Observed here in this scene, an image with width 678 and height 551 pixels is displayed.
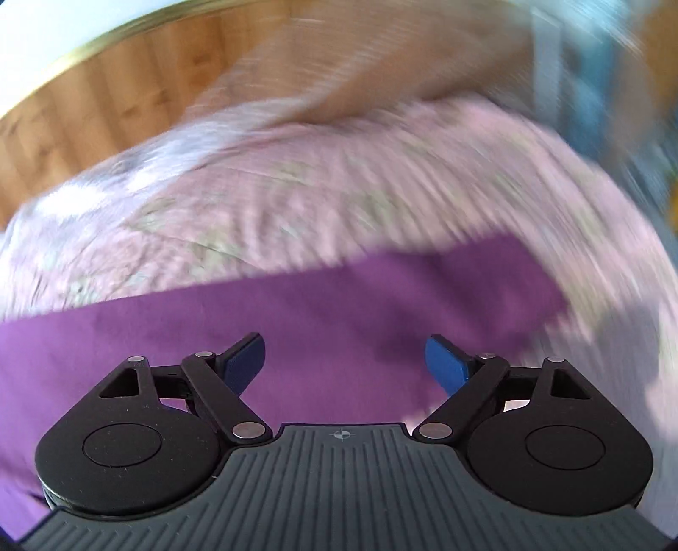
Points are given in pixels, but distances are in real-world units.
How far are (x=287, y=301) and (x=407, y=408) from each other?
0.123 metres

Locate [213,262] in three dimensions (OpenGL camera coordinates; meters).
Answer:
(-0.127, 0.006, -0.283)

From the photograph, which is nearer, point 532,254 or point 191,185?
point 532,254

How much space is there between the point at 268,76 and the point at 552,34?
1.557 feet

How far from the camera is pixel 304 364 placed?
0.704 feet

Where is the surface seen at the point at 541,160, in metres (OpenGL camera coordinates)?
(0.286, 0.159, -0.382)

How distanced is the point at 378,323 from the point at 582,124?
594 millimetres

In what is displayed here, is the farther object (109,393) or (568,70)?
(568,70)

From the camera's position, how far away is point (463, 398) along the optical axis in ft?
0.225

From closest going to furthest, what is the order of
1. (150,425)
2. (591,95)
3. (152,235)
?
1. (150,425)
2. (152,235)
3. (591,95)

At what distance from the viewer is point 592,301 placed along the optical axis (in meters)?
0.239

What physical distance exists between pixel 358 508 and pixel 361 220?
28.5cm

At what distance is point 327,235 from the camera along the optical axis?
0.984 ft

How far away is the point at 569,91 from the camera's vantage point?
40.6 centimetres

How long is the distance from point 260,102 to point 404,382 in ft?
1.062

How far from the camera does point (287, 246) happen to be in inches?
11.49

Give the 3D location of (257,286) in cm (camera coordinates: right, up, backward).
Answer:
(-7.5, -1.5, -25.8)

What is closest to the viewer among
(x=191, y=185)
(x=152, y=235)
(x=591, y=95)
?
(x=152, y=235)

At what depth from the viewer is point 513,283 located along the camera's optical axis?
244 mm

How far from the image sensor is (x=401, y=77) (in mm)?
363

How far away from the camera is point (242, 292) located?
0.254 m

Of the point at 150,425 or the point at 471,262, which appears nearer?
the point at 150,425

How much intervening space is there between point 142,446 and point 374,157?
386 mm
